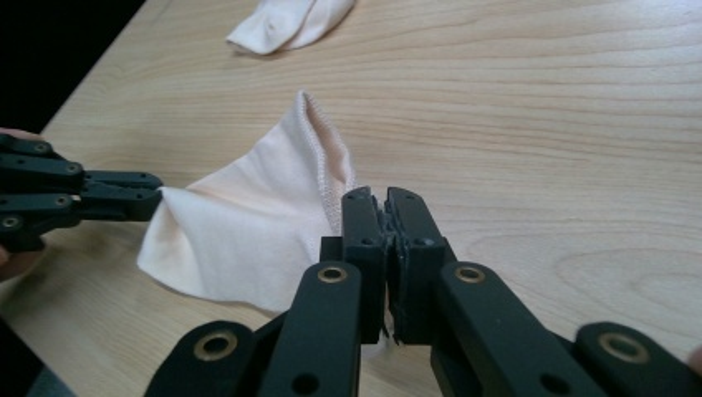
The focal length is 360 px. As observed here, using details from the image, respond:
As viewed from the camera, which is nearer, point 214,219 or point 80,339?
point 214,219

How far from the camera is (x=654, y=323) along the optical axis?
10.4 centimetres

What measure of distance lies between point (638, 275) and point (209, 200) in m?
0.18

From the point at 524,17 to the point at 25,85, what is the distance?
1.953 feet

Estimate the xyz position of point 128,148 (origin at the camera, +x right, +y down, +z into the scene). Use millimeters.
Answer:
(-187, -44, 302)

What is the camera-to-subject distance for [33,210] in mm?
177

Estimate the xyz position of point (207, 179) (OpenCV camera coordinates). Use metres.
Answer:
(-0.080, -0.011, 0.204)

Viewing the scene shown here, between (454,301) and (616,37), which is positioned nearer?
(454,301)

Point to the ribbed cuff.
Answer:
(326, 157)

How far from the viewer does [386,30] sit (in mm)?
224

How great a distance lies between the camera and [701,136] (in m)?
0.12

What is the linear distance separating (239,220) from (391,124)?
3.56 inches

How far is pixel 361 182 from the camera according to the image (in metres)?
0.18

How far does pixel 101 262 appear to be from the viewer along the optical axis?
0.785 ft

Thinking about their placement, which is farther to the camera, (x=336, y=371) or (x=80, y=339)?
(x=80, y=339)

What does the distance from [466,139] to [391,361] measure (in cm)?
9.9

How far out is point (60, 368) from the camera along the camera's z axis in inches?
8.10

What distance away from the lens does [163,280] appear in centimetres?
19.4
